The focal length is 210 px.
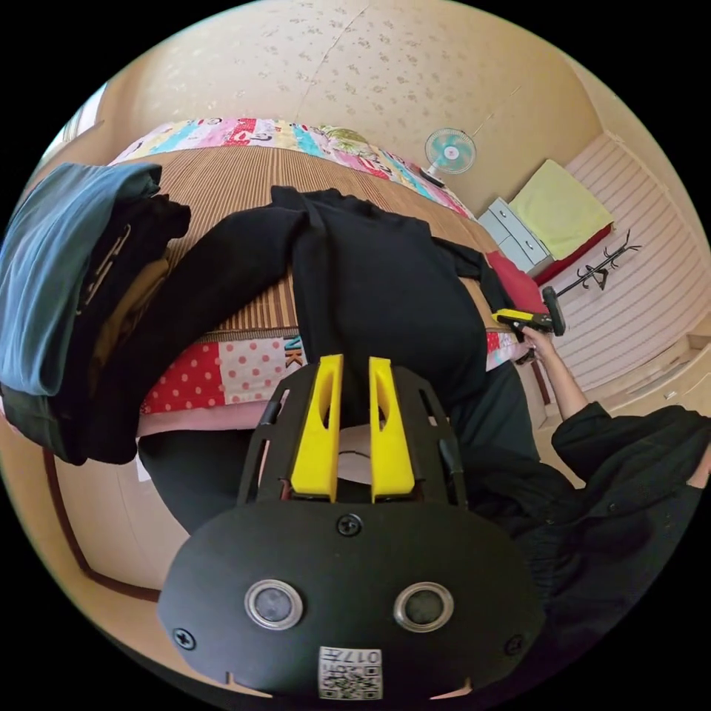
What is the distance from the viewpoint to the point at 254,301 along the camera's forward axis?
12.34 inches

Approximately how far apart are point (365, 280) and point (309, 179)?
54.1cm

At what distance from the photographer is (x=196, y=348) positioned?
24.8 centimetres

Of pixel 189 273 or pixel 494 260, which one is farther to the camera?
pixel 494 260

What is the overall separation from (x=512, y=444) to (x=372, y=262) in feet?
1.993

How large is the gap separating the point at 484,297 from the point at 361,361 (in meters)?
0.693

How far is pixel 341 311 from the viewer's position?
1.168 feet

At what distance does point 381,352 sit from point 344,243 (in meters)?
0.281

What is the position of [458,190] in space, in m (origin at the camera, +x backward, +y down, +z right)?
(-1.744, -1.971, 1.133)

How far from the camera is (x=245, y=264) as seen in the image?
11.75 inches

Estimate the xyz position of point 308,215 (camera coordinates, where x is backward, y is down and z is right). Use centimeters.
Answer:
(-33.9, -28.5, -9.9)

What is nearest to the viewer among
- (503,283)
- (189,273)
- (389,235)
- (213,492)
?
(213,492)

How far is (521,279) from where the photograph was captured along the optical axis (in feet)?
2.641

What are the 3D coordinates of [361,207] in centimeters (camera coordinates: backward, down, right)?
(-55.5, -48.9, 0.7)

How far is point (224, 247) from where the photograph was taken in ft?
0.978

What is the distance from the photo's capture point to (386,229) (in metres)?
0.569

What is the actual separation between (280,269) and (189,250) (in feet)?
0.618

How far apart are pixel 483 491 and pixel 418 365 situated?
0.315 metres

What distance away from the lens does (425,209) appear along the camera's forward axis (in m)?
0.903

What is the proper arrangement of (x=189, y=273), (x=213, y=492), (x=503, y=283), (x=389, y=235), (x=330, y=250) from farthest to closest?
1. (x=503, y=283)
2. (x=389, y=235)
3. (x=330, y=250)
4. (x=189, y=273)
5. (x=213, y=492)

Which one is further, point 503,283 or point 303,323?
point 503,283

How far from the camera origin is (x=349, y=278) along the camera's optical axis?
397mm

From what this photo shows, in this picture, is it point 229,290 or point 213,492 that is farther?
point 229,290
